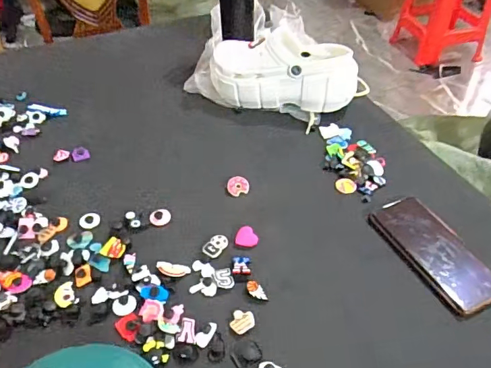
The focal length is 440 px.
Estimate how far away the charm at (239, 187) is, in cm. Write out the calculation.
Edge pixels: (226, 186), (250, 186)
True size ≈ 3.3 cm
Size in pixels = 250 - 226 = 24 px
Distance = focal length × true size / size in pixels = 440 × 3.3 / 24 = 60.5 cm
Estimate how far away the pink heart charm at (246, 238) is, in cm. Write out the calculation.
Edge pixels: (234, 239), (258, 239)
True size ≈ 3.0 cm
Size in pixels = 258 - 234 = 24 px
Distance = focal length × true size / size in pixels = 440 × 3.0 / 24 = 55.0 cm
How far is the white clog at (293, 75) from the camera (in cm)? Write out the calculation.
Edge pixels: (210, 63), (357, 73)
True size ≈ 24.6 cm
Size in pixels = √((357 - 210)² + (73 - 63)²) = 147 px
Distance = focal length × true size / size in pixels = 440 × 24.6 / 147 = 73.6 cm
